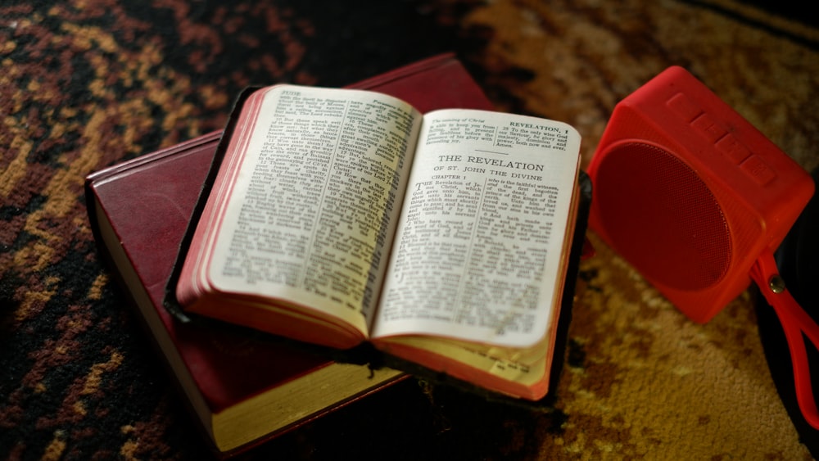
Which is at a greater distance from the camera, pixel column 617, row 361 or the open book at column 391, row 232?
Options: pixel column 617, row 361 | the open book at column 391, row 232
pixel column 617, row 361
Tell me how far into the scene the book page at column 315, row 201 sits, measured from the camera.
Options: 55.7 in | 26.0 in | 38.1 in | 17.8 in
17.8 in
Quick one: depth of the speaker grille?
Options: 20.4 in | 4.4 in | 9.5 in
20.4 in
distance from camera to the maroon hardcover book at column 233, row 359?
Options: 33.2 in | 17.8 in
17.8 in
